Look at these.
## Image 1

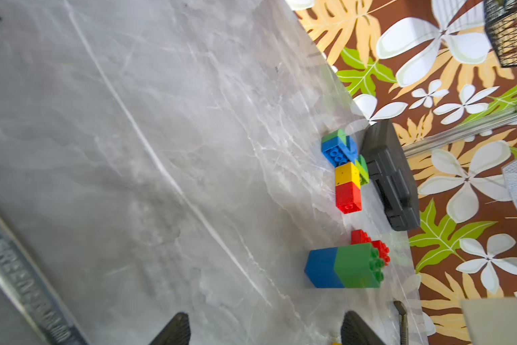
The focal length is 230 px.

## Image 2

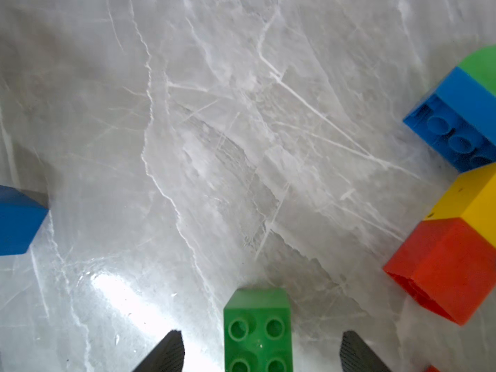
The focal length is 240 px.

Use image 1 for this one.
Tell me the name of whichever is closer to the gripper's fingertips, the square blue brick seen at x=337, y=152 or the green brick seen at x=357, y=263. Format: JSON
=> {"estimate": "green brick"}
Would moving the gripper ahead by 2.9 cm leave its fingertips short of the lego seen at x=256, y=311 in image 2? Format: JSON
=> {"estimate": false}
